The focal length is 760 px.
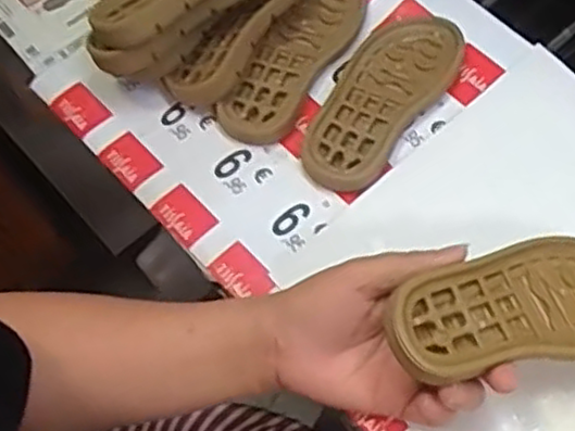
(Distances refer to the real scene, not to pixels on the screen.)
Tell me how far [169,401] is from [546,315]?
0.674 feet

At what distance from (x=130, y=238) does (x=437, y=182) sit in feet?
2.651

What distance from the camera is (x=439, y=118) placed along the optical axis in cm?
50.0

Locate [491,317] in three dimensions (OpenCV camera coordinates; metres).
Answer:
(0.103, 0.051, 0.377)

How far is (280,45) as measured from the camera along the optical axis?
1.754 feet

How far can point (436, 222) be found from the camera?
469 mm

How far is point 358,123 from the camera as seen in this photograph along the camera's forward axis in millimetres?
497

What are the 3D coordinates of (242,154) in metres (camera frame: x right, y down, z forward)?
(-0.029, -0.040, 0.504)

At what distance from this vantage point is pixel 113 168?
51.2 centimetres

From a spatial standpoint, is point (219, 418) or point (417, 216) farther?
point (219, 418)

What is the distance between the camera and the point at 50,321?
430mm

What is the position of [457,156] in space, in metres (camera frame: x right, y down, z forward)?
(0.110, -0.038, 0.489)

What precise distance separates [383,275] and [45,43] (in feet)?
1.078

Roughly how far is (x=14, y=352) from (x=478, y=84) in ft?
1.082

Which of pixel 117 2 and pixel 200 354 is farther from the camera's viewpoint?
pixel 117 2

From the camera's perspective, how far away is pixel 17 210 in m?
1.131

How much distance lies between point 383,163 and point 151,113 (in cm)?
16.4

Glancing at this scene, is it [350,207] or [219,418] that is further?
[219,418]

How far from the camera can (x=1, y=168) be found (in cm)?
106.2

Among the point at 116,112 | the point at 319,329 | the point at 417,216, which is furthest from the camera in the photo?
the point at 116,112

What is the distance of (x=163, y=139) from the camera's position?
0.520 meters

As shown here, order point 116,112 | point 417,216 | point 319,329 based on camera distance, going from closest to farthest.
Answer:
point 319,329
point 417,216
point 116,112

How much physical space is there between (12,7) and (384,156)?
314 mm
